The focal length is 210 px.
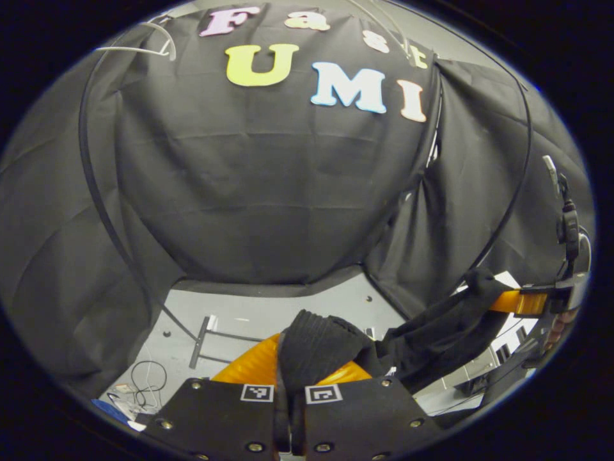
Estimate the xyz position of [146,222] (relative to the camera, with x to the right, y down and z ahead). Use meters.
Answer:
(-0.734, -0.045, 0.724)

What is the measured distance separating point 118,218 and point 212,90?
2.377 feet

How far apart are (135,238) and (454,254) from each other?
5.240 ft

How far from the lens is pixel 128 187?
621 millimetres

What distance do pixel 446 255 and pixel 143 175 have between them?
157.1cm

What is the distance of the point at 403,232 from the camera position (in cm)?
112.7

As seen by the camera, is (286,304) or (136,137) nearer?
(136,137)

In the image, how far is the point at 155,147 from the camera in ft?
1.968

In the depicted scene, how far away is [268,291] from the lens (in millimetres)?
999

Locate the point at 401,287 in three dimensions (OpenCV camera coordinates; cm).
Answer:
(57.9, 38.9, 110.4)

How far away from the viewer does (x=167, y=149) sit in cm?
62.8

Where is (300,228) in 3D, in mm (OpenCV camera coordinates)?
(-31, -9, 959)

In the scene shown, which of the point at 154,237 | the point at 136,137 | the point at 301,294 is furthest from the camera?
the point at 301,294

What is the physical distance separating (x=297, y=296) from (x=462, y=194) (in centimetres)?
104.7

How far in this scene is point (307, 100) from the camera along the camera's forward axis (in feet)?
2.311

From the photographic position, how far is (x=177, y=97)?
0.529 metres

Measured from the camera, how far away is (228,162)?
0.745 metres

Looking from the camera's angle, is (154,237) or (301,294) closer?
(154,237)

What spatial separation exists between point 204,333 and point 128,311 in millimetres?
368

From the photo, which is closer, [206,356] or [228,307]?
[206,356]

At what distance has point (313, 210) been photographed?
93.6cm

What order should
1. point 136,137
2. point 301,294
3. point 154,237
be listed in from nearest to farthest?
point 136,137 → point 154,237 → point 301,294

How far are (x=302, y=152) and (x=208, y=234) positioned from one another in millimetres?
587
